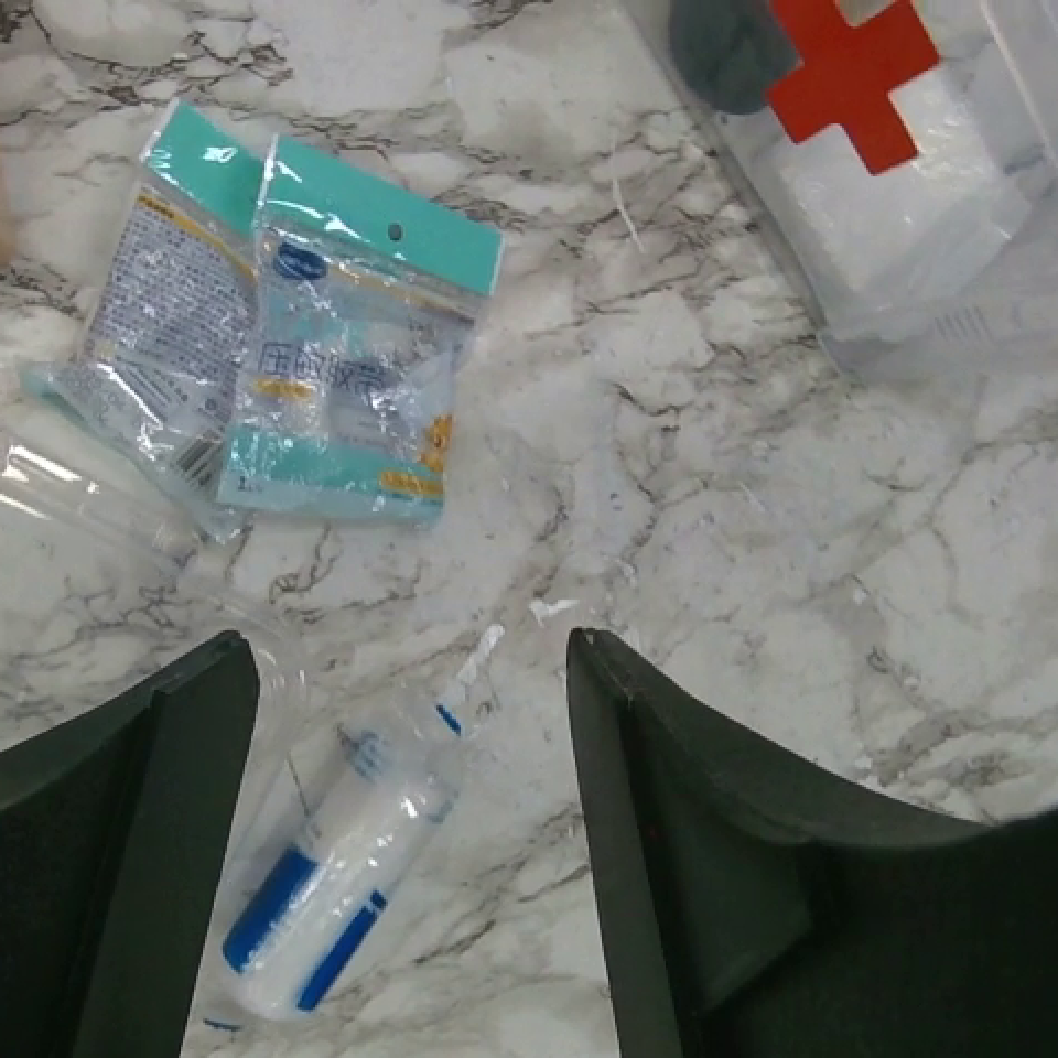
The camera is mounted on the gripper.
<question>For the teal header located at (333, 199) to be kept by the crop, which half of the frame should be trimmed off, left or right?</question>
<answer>right</answer>
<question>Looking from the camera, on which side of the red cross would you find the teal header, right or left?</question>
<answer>left</answer>
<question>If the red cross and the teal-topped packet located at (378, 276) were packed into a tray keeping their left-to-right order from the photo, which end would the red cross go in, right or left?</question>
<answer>right</answer>
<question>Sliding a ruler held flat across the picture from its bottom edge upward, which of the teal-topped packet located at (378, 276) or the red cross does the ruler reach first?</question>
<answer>the teal-topped packet</answer>
